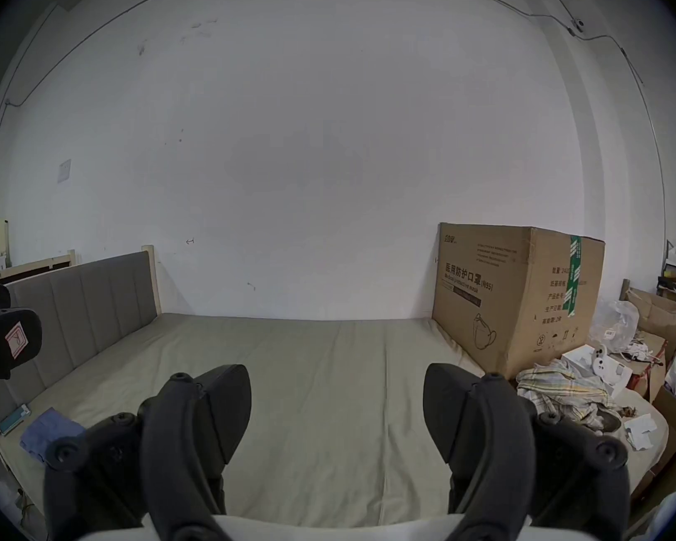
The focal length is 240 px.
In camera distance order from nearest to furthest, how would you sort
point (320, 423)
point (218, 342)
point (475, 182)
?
point (320, 423) → point (218, 342) → point (475, 182)

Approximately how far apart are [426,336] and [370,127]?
0.982 meters

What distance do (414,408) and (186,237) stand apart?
1.215 metres

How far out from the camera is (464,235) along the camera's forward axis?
883 mm

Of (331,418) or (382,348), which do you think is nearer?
(331,418)

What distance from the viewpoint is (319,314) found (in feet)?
3.740

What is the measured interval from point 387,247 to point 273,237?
0.536m

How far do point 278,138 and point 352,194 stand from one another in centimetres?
44.3

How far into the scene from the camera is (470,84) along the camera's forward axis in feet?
2.954

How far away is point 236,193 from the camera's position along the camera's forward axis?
1011mm

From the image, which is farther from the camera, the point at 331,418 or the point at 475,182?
the point at 475,182

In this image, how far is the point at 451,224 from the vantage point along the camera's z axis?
3.253 ft

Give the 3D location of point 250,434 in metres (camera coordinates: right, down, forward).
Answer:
(-0.197, 0.373, 0.427)

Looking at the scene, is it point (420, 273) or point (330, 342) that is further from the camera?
point (420, 273)

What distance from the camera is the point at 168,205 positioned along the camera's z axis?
998mm

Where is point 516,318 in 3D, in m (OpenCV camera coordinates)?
(0.531, 0.145, 0.563)

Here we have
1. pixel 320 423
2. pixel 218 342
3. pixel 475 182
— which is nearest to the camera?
pixel 320 423

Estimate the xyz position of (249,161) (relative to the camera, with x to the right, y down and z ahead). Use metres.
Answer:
(-0.416, -0.511, 0.984)

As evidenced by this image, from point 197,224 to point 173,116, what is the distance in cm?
65.7

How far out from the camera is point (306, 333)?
979 millimetres

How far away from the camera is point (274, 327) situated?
40.49 inches

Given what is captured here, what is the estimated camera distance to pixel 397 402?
1.836 feet

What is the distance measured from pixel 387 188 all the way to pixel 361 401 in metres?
0.880
